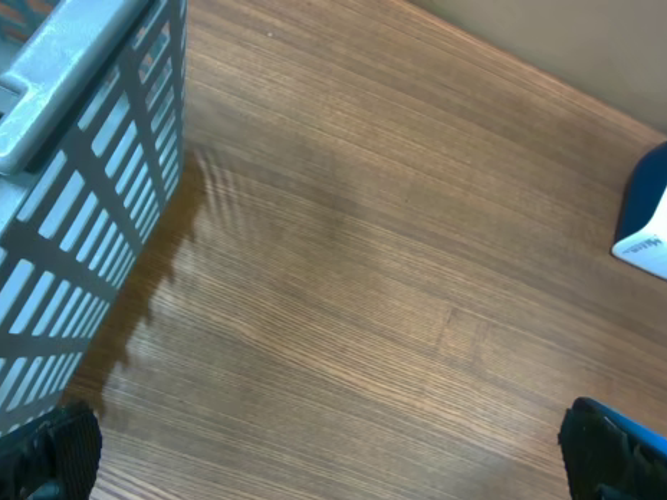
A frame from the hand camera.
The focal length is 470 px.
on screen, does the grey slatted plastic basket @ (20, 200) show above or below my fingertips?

above

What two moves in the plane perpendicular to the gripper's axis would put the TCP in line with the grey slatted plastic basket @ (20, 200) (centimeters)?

left: 7.4 / up: 3.6

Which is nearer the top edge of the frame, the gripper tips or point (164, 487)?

the gripper tips

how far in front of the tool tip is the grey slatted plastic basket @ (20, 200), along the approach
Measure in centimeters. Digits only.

3.5

